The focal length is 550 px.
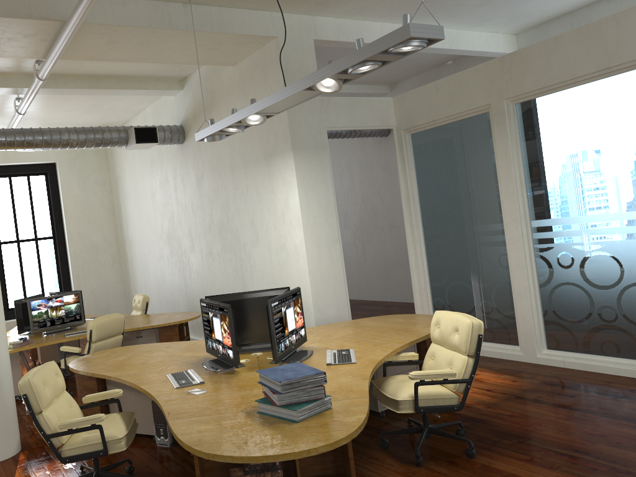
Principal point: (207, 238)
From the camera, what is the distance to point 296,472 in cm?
306

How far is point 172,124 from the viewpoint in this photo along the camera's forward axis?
949 cm

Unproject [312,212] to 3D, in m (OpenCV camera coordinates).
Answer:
(1.27, -0.32, 6.71)

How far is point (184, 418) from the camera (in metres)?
3.44

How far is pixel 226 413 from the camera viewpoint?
135 inches

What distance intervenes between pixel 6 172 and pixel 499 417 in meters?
10.3

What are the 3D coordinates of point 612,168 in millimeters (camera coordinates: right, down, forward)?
(3883, -671, 5292)

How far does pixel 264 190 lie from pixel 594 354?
158 inches

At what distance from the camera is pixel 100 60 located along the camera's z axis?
6671 mm

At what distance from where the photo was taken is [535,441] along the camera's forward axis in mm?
4163

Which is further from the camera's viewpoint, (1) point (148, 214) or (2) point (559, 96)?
(1) point (148, 214)

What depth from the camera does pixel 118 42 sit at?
6162mm

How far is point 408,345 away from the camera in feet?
15.3

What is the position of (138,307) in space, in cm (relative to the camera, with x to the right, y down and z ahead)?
(-119, 119, 947)

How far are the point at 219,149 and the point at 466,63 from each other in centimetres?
490

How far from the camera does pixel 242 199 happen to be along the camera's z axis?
305 inches

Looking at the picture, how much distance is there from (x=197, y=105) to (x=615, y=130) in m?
5.36

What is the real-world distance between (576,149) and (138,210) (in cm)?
778

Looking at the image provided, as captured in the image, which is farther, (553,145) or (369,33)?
(369,33)

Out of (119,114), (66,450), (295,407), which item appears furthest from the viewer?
(119,114)

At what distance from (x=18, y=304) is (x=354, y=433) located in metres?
6.36

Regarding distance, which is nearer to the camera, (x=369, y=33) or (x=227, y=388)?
(x=227, y=388)

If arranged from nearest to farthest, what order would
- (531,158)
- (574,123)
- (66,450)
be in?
1. (66,450)
2. (574,123)
3. (531,158)
